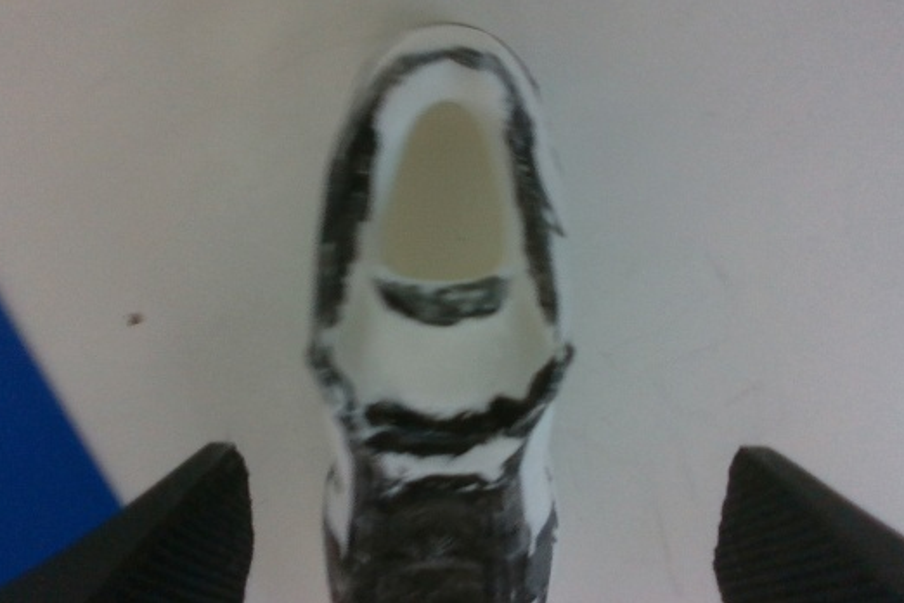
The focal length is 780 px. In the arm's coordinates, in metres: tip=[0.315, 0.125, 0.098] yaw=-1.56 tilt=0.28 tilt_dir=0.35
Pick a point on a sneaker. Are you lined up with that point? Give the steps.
Sneaker: at (442, 330)
Spot straight below the gripper: (491, 447)
Offset right in the picture ≈ -0.009 m
Offset up in the picture ≈ 0.023 m
Picture right, in the arm's axes = (cos(yaw), sin(yaw)) = (cos(-1.56), sin(-1.56)) = (0.011, -1.000)
Picture up, in the arm's axes = (-sin(yaw), cos(yaw)) = (1.000, 0.011)
Move = offset right * picture right + offset up * picture up = -0.009 * (0.011, -1.000) + 0.023 * (1.000, 0.011) = (0.023, 0.009) m
New position = tip + move = (0.315, 0.125) + (0.023, 0.009) = (0.338, 0.134) m
Length of the move = sqrt(0.023^2 + 0.009^2) = 0.025 m
Lined up (within 0.02 m)? 0.025 >= 0.02, so no
